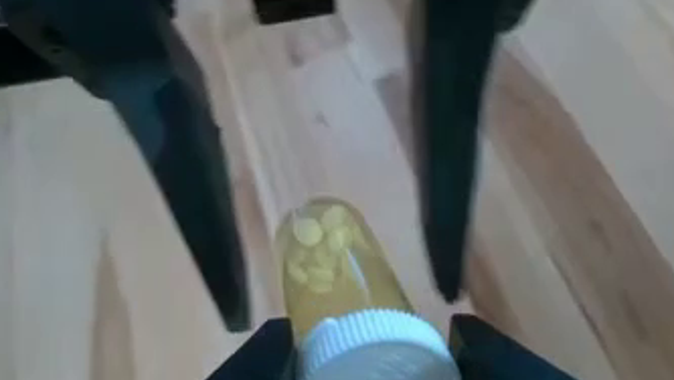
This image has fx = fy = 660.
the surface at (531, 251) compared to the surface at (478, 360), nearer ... the surface at (478, 360)
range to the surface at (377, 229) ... 35.8 cm
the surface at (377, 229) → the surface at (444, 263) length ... 21.4 cm
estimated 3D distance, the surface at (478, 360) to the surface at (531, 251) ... 25.0 cm
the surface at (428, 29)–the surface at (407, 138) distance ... 24.7 cm
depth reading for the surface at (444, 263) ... 14.4 cm
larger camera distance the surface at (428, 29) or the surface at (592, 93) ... the surface at (592, 93)
